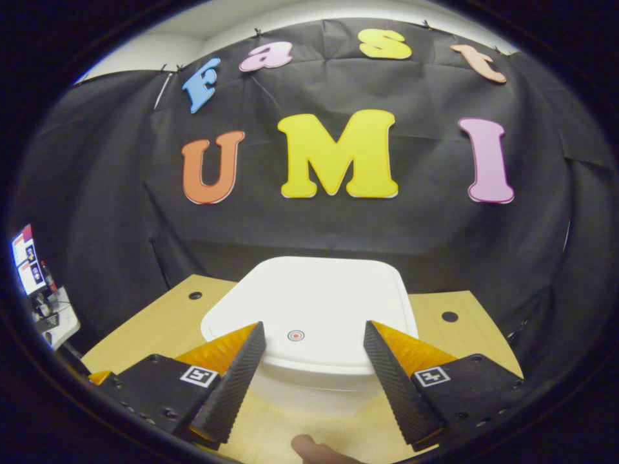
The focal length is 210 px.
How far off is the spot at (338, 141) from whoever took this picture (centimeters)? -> 56.2 cm.
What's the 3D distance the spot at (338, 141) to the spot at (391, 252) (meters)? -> I get 0.417 m.
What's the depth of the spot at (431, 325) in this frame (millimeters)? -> I'd estimate 452 mm.
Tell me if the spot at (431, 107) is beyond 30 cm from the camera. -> Yep.
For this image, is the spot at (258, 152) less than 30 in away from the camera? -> Yep.
